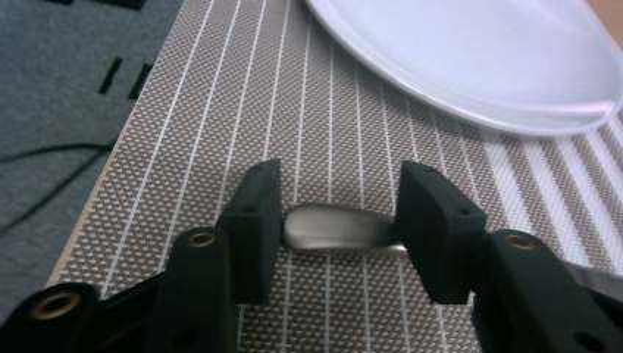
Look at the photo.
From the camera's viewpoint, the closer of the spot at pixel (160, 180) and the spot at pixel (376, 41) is the spot at pixel (160, 180).
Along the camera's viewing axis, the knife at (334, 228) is 112 millimetres out.
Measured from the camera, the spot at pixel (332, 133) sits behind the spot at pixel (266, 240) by 63 millimetres.
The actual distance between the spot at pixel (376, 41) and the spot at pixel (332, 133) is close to 71 millimetres.
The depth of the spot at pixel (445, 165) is 142 millimetres.
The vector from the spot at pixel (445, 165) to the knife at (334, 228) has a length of 64 millimetres.
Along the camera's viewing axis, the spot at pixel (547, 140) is 166 millimetres out.
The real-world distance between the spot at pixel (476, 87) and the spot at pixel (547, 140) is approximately 45 millimetres.
